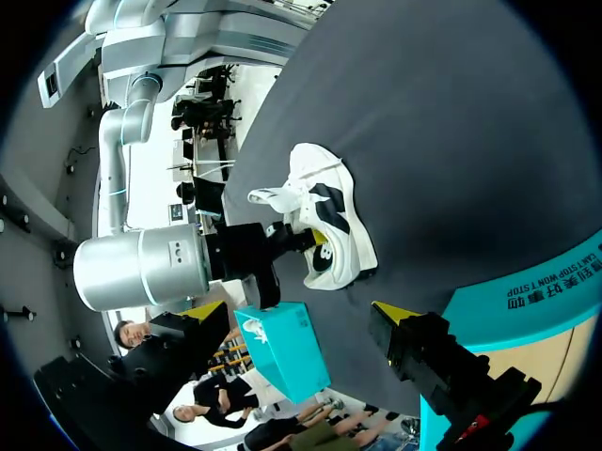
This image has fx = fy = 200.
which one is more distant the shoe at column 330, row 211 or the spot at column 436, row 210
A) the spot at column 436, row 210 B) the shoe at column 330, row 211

B)

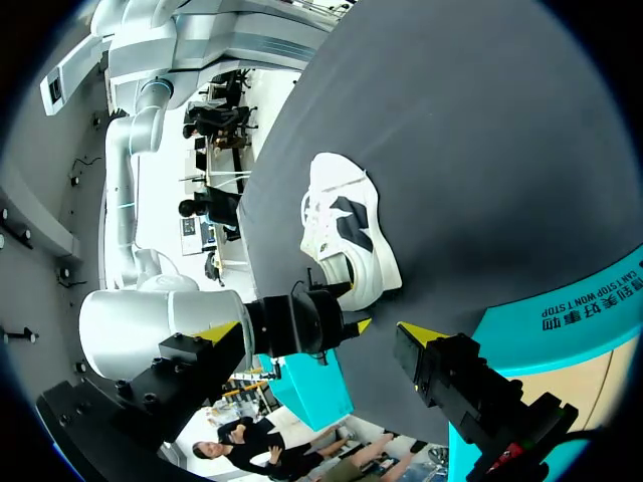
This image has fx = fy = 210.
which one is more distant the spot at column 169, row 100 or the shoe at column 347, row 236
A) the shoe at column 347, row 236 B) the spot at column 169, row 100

B)

